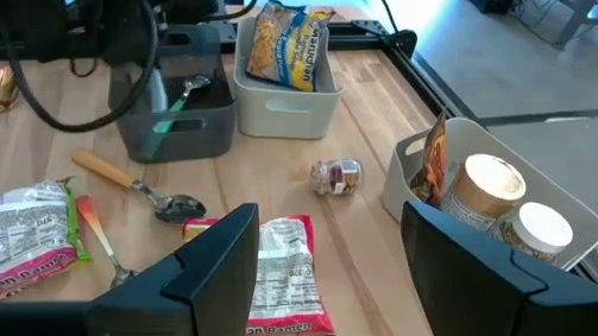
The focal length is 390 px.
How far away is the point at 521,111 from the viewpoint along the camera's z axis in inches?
87.97

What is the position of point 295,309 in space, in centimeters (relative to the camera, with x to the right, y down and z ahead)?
(-0.3, 12.1, 33.5)

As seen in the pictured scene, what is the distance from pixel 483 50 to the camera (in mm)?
2735

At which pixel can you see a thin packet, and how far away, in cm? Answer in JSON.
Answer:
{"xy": [435, 160], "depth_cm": 42.1}

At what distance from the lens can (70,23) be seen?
287 millimetres

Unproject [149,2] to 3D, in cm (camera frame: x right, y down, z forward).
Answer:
(-12.8, -14.2, 32.8)

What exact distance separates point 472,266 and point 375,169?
43.7cm

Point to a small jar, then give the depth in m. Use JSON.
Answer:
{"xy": [337, 176], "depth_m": 0.443}

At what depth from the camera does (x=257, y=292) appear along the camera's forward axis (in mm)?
339

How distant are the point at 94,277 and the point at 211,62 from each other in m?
0.379

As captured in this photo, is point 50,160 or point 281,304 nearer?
point 281,304

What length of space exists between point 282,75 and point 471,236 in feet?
1.712

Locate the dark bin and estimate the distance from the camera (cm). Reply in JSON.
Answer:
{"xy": [203, 138], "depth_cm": 46.4}

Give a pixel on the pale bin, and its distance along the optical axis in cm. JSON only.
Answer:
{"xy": [282, 107], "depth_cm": 48.6}

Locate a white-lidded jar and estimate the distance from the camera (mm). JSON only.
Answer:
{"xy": [542, 229], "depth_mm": 323}

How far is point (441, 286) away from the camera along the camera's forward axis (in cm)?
9.3

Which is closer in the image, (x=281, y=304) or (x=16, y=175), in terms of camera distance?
(x=281, y=304)

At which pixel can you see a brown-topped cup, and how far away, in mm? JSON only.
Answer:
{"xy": [493, 188], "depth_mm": 346}

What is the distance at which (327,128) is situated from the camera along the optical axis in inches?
20.69

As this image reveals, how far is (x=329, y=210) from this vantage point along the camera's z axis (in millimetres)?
451

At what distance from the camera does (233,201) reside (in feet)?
1.451

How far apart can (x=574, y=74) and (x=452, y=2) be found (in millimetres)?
1170

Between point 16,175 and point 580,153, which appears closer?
point 16,175
